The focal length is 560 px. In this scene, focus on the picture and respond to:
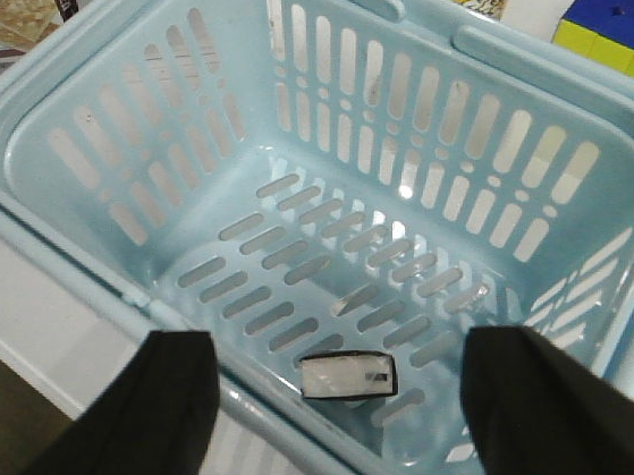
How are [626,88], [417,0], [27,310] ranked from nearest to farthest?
[626,88] → [417,0] → [27,310]

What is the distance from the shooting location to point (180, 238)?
437 mm

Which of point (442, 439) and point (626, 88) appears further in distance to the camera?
point (442, 439)

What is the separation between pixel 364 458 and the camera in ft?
0.647

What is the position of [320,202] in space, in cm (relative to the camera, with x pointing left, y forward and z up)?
(-0.3, 45.1, 2.9)

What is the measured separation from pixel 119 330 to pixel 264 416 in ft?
0.229

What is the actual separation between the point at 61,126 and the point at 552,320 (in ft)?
0.944

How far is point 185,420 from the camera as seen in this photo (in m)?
0.088

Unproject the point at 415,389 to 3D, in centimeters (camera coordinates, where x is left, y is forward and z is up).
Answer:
(-6.7, 38.1, -10.3)

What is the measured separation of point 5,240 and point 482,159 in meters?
0.262

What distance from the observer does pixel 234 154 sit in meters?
0.455

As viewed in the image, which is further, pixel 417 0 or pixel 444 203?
pixel 444 203

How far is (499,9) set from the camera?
0.481 m

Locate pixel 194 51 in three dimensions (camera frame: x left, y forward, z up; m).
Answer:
(0.079, 0.361, 0.120)

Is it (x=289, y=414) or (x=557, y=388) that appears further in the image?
(x=289, y=414)

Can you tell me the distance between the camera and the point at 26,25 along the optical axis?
0.497 metres

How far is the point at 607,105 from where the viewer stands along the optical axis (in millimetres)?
268

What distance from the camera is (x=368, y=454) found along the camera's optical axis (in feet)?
0.662

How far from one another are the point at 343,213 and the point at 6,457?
3.609 ft

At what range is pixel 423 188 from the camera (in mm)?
405

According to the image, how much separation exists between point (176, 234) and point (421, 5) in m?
0.248

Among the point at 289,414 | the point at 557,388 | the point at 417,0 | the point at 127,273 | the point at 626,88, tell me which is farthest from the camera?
the point at 127,273

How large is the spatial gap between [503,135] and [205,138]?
215 mm
